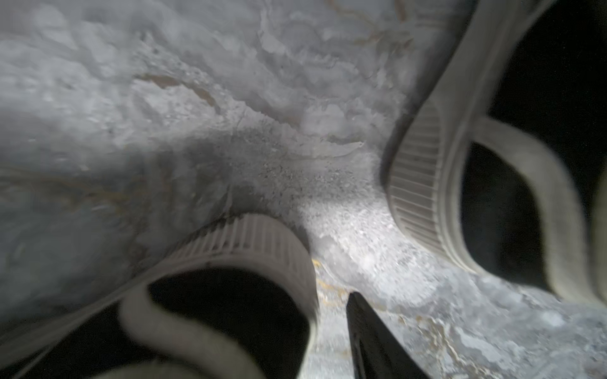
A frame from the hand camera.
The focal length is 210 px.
Question: the shoe @ (220, 309) less than 60 mm from the end effector fingertips
Yes or no?
Answer: yes

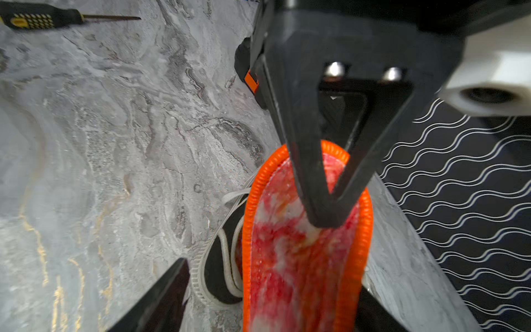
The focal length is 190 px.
Question: the shoe @ (216, 264) less than 53 mm from the end effector fingertips
Yes or no?
Answer: no

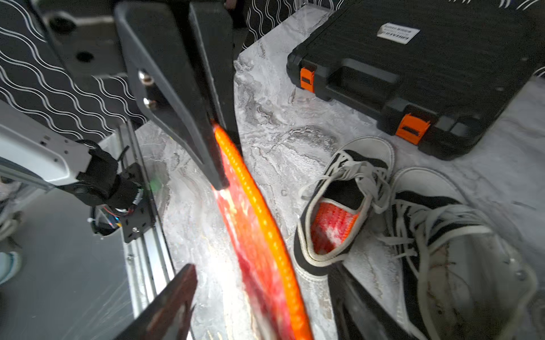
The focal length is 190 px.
Question: the shoe @ (352, 188) less than 100 mm from the end effector fingertips
Yes or no?
Answer: no

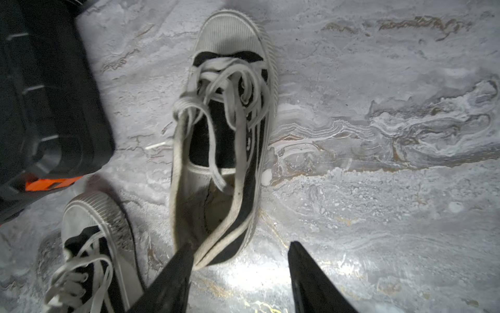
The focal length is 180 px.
Question: the shoe @ (96, 282) less than 100 mm from the end effector fingertips
Yes or no?
Answer: no

